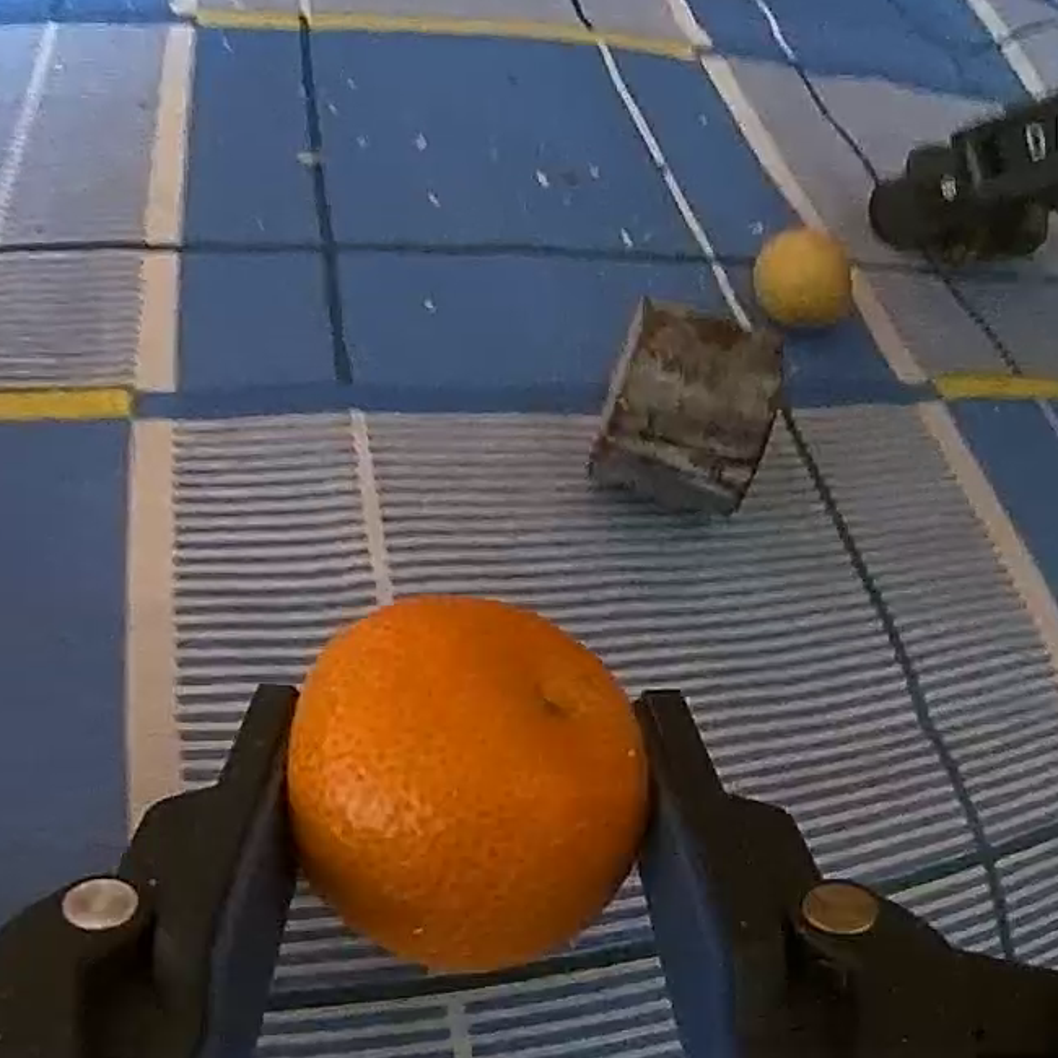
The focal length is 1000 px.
How wide is the round orange fruit at 467,752 where the fingers would close on it? -> about 36mm
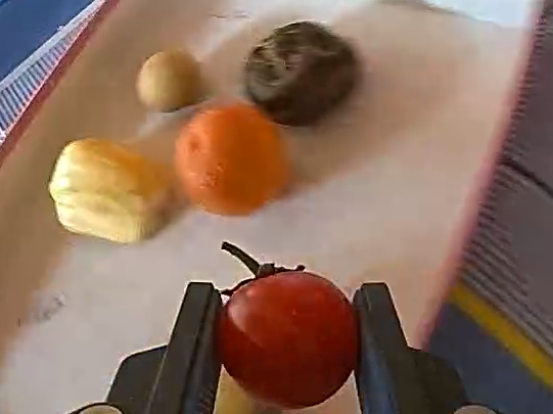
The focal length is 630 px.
How wide is the orange at 227,150 where the fingers would close on it? -> about 38mm
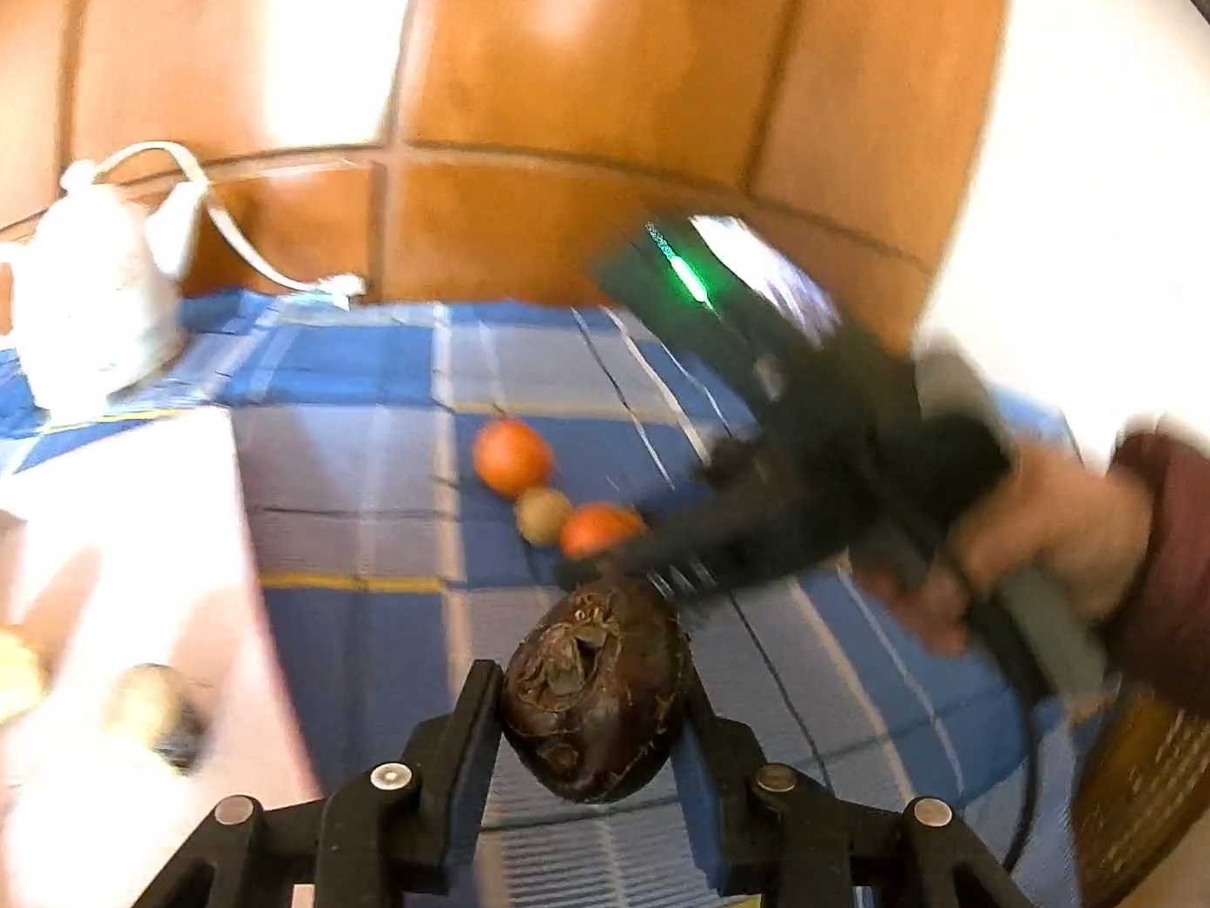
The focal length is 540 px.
How wide is the dark brown fruit where the fingers would close on it? -> about 43mm
